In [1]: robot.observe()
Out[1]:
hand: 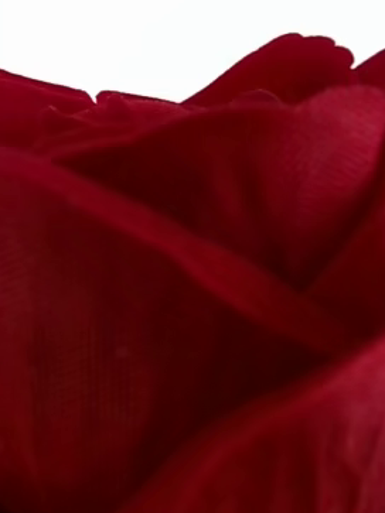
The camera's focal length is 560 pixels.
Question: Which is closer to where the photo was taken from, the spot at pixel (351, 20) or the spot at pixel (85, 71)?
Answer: the spot at pixel (85, 71)

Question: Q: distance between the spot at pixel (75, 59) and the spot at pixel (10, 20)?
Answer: 2.6 cm

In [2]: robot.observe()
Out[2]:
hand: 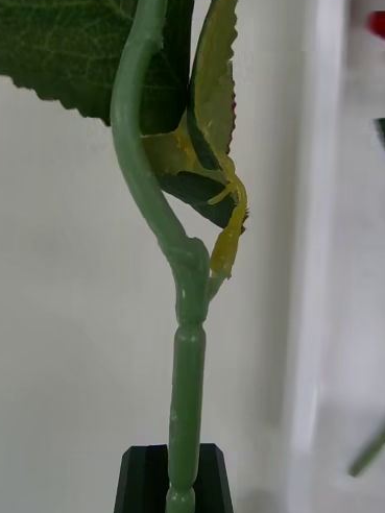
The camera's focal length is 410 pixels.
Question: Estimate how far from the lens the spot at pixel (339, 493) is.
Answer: 27.5 cm

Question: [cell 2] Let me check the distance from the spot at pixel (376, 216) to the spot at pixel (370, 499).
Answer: 18.2 cm

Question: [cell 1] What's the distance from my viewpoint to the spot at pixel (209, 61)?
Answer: 23.3 cm

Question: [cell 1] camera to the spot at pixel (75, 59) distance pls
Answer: 21.0 cm

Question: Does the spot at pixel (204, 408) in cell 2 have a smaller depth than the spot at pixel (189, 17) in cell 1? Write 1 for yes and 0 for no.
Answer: 0

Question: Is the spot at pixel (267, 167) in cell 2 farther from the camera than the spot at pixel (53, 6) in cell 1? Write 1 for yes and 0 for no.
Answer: 1

